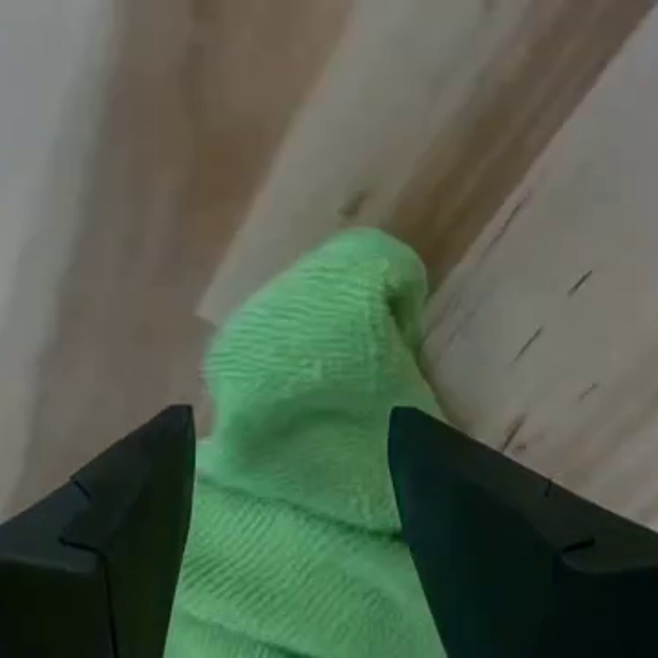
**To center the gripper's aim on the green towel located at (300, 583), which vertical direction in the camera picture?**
down

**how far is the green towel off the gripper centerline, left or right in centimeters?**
right 0.3 cm

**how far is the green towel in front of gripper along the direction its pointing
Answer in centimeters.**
about 1.8 cm

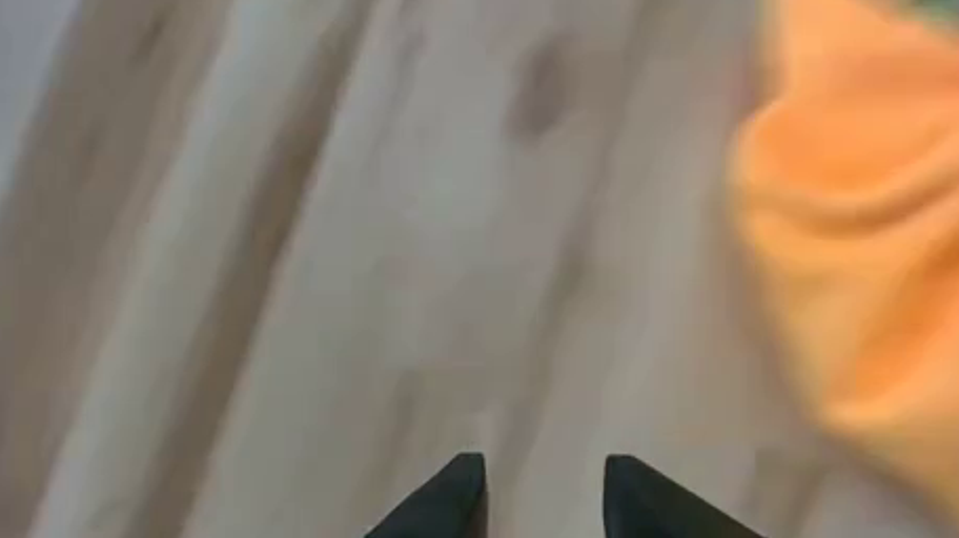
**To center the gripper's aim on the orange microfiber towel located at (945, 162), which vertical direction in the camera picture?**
up

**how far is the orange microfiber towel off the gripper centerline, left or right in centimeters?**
right 11.5 cm

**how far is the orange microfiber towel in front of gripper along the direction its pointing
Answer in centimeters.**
about 9.9 cm

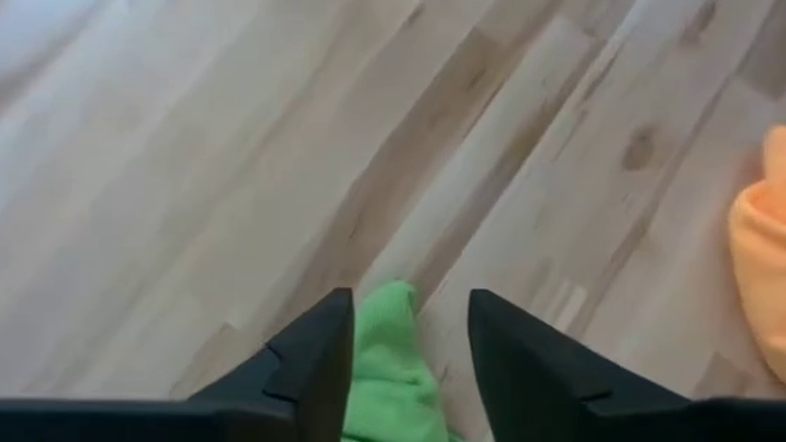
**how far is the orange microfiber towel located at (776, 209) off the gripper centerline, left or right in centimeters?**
right 25.3 cm

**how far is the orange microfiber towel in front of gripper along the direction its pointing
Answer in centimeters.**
about 18.9 cm

